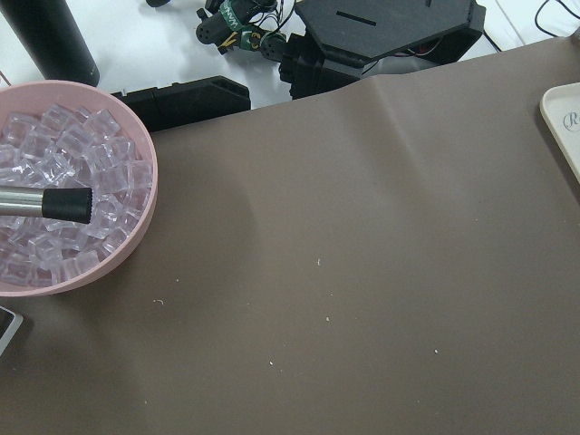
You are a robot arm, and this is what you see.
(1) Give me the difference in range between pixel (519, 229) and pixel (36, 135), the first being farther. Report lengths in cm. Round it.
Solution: About 8 cm.
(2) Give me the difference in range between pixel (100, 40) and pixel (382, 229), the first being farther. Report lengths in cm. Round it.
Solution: About 18 cm.
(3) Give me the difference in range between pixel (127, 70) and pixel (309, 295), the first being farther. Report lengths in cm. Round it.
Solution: About 20 cm.
